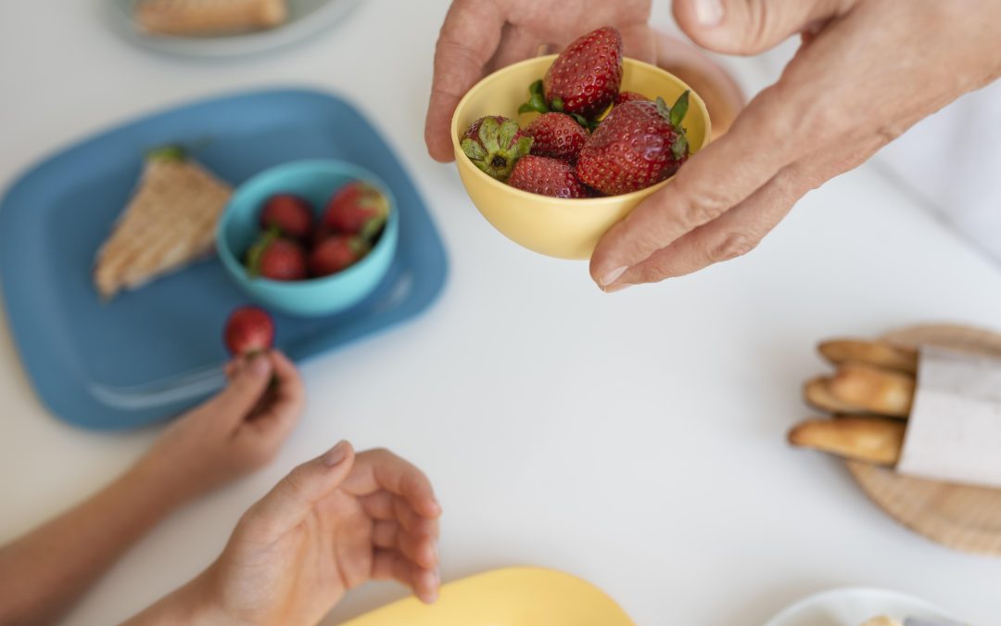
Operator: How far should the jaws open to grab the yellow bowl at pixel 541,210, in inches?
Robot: Roughly 4.4 inches
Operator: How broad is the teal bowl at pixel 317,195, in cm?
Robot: Roughly 11.0 centimetres
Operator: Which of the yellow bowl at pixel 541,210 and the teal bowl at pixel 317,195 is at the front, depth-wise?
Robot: The yellow bowl
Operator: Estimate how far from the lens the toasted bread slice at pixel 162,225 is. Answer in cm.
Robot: Roughly 78.5 centimetres
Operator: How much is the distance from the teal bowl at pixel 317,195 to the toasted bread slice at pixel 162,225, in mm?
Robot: Roughly 105 millimetres
